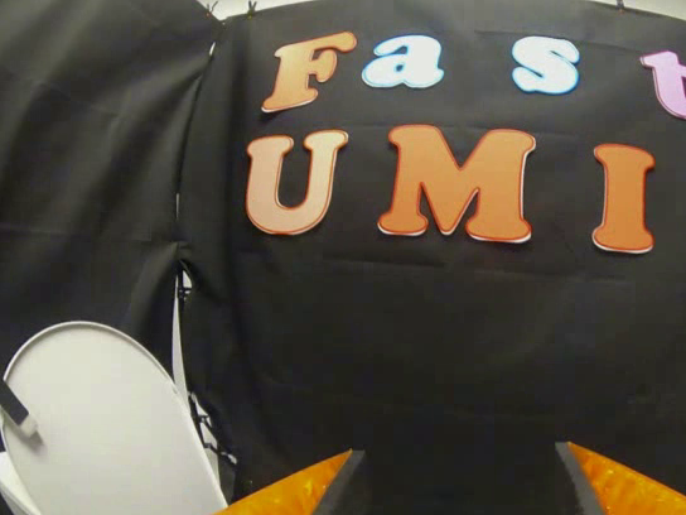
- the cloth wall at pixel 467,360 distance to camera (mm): 954
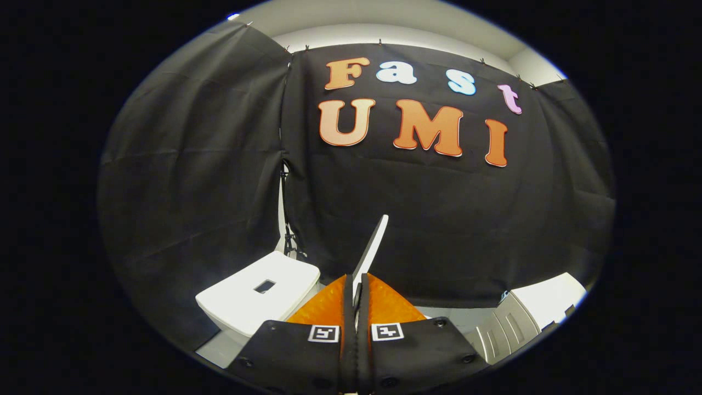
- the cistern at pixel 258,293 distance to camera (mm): 395
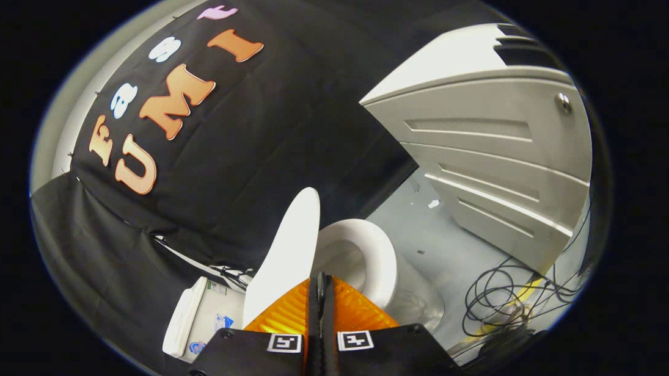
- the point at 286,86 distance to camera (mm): 867
